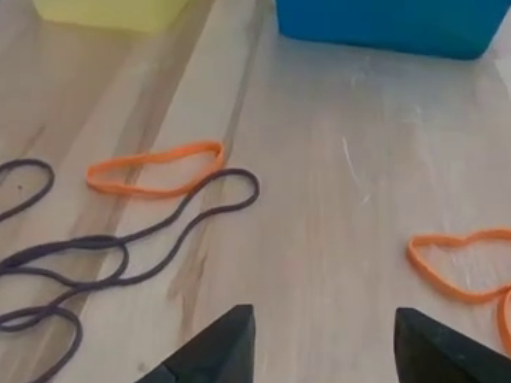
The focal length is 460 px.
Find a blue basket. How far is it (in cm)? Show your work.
Pixel: (425, 21)
Endpoints: (280, 24), (500, 24)
Span in pixels = 500 − 280 = 220 px
Real span ≈ 16.5 cm
Distance = focal length × real span / span in pixels = 460 × 16.5 / 220 = 34.5 cm
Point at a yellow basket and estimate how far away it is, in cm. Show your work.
Pixel: (154, 10)
Endpoints: (39, 10), (179, 10)
Span in pixels = 179 − 39 = 140 px
Real span ≈ 11.0 cm
Distance = focal length × real span / span in pixels = 460 × 11.0 / 140 = 36.1 cm
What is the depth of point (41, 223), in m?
0.229
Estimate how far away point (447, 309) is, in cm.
20.7
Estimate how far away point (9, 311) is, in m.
0.195
